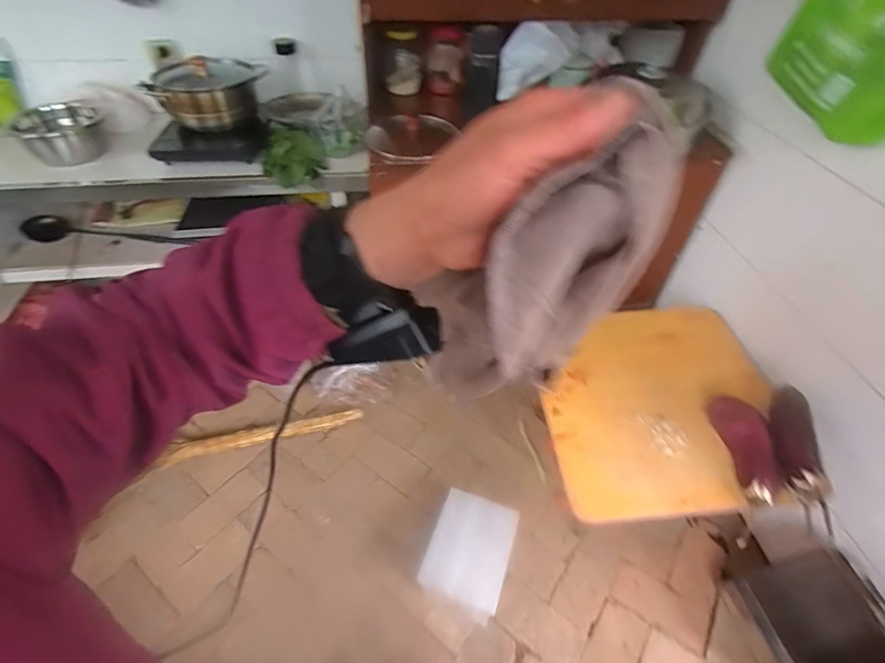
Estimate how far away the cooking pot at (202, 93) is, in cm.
126.8
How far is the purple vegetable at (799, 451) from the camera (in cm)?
98.5
